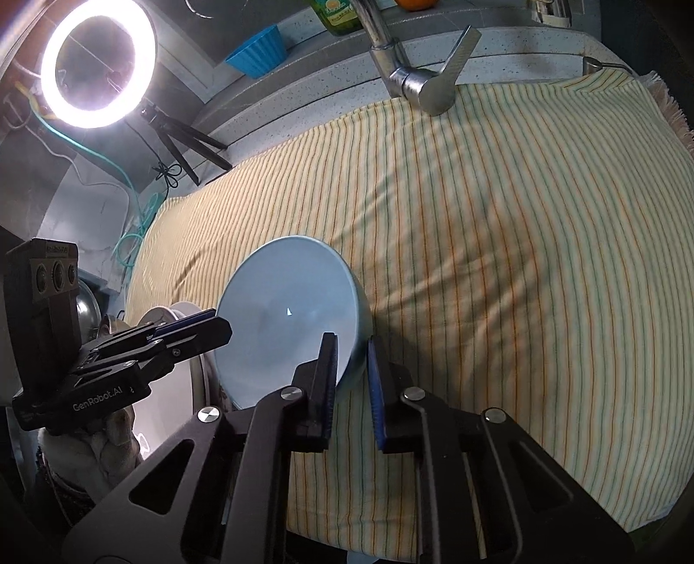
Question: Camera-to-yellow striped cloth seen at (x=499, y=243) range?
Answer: Its depth is about 15.7 cm.

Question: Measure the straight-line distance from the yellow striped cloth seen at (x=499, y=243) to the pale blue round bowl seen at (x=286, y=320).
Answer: About 15.1 cm, straight-line.

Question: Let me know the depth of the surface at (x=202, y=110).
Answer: 45.5 cm or so.

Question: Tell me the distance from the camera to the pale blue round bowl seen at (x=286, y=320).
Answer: Close to 17.4 cm.

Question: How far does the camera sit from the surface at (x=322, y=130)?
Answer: Depth: 28.3 cm.

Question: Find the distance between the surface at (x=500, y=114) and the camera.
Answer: Around 18.3 cm.

